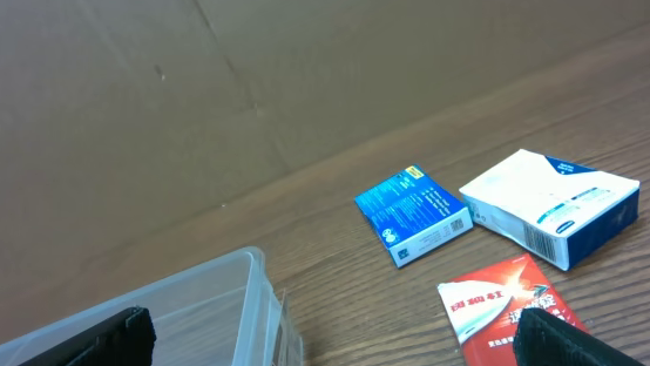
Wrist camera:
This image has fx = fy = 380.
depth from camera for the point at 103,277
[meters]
Looks like 0.626 m.
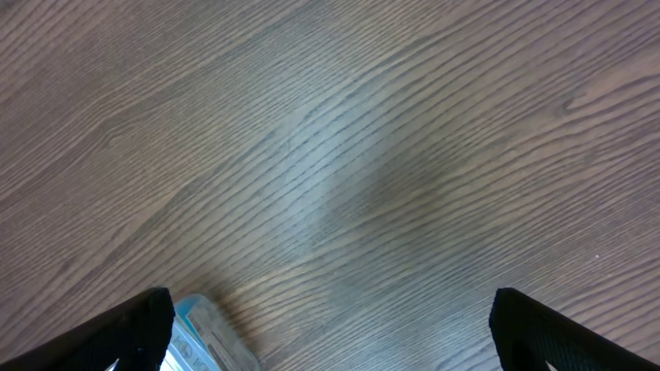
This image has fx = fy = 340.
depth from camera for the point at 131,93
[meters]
Looks like 0.339 m.
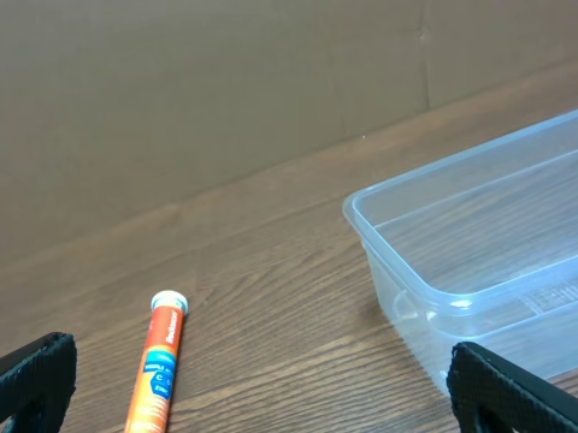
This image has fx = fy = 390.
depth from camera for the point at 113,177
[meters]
Looks like 0.571 m.
